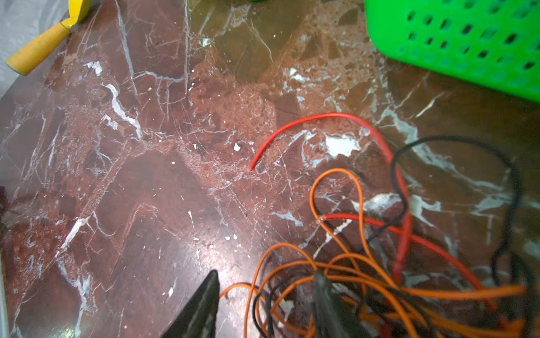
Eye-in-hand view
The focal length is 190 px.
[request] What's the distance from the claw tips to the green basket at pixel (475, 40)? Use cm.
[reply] 13.8 centimeters
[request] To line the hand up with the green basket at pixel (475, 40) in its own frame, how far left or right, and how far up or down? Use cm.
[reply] right by 9.2 centimeters, up by 9.7 centimeters
